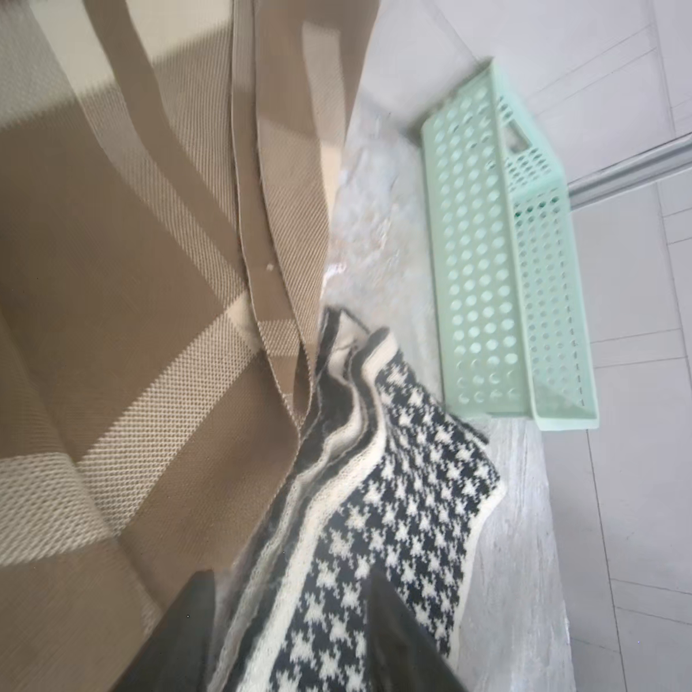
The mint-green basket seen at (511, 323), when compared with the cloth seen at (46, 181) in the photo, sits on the right.
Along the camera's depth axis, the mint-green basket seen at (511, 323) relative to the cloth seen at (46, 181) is farther.
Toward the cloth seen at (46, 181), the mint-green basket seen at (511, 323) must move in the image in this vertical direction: up.
